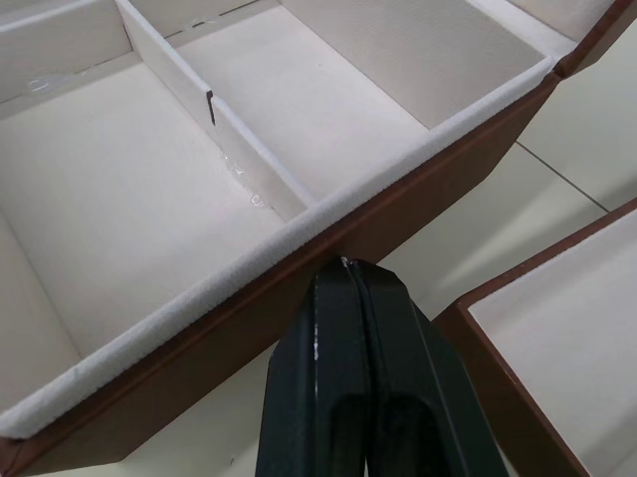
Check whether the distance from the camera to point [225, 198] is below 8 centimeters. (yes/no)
No.
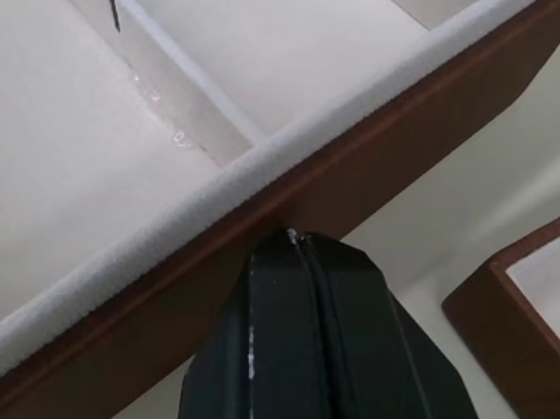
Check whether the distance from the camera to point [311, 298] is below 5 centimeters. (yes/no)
No.
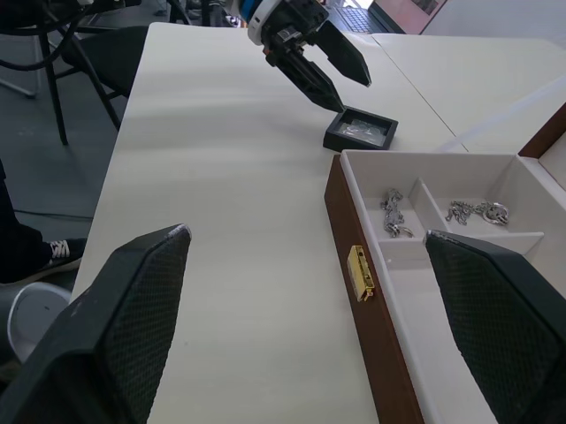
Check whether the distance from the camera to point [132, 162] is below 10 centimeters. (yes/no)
No.
